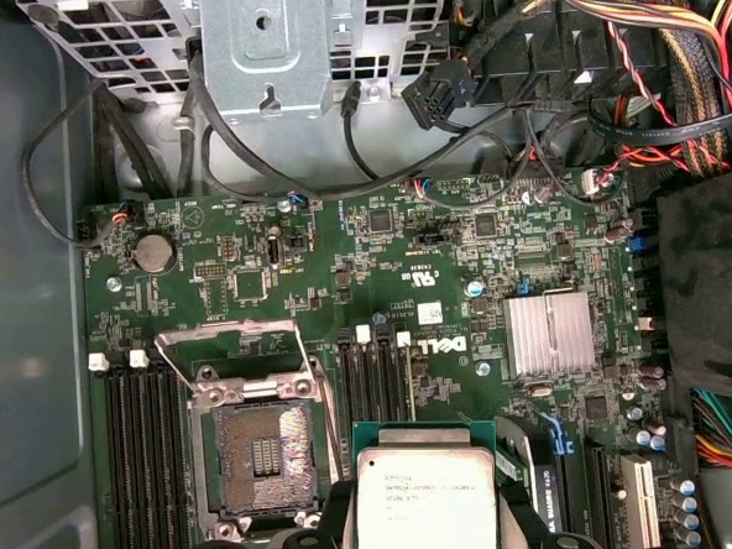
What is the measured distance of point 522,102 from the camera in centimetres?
23.2

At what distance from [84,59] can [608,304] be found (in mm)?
299

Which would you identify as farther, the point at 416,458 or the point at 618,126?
the point at 618,126

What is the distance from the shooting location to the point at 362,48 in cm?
25.2

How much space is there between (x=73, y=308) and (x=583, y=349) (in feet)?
0.884

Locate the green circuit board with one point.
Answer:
[354,247]

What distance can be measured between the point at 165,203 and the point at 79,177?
0.051m

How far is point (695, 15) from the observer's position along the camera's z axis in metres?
0.193

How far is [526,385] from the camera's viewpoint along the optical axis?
0.265 m

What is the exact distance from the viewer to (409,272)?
10.60 inches

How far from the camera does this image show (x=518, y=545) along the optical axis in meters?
0.125

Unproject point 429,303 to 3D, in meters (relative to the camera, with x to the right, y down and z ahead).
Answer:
(0.035, 0.016, 0.268)

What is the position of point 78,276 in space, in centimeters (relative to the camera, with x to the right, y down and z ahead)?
(-15.3, 0.1, 26.1)

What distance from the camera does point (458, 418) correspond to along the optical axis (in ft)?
0.866

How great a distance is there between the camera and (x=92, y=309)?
10.33 inches

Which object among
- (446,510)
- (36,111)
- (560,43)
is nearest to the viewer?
(446,510)

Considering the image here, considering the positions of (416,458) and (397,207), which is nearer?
(416,458)

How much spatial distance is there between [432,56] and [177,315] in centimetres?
19.5
